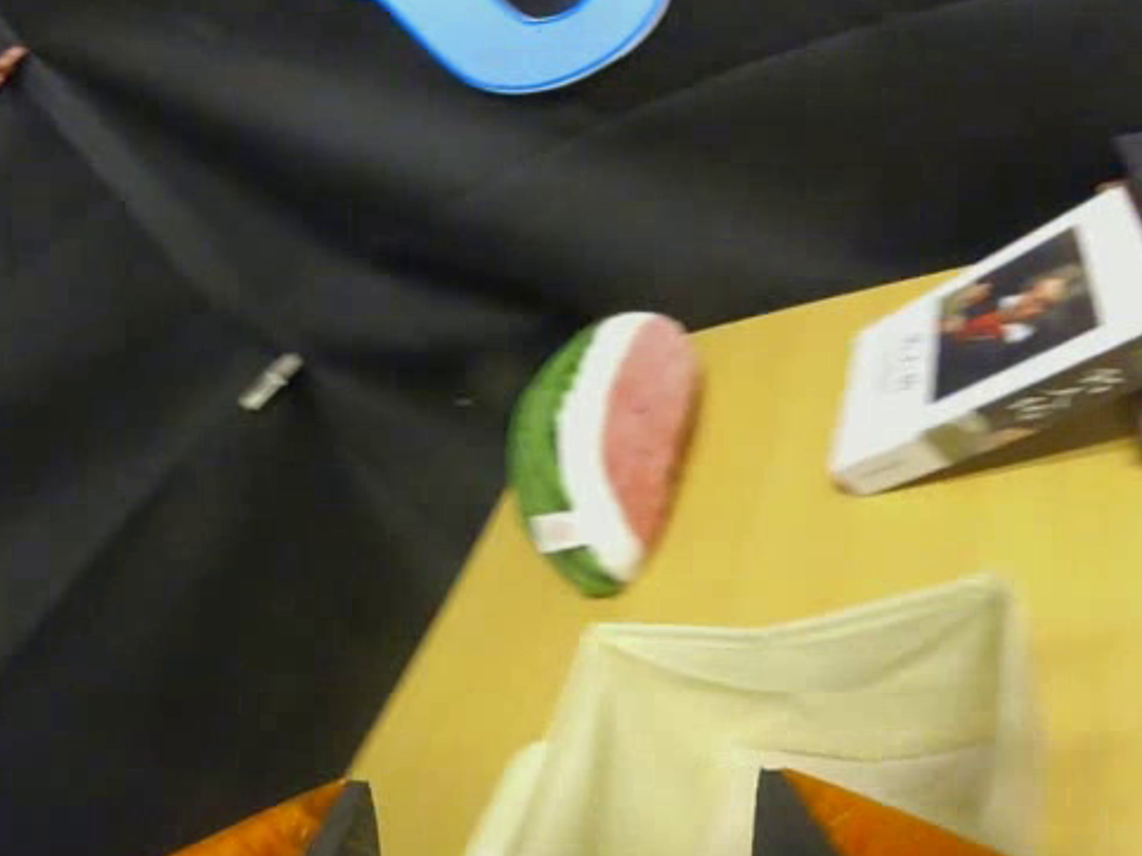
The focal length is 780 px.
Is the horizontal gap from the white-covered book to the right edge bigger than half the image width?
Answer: no
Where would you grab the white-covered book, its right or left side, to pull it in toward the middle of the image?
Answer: left
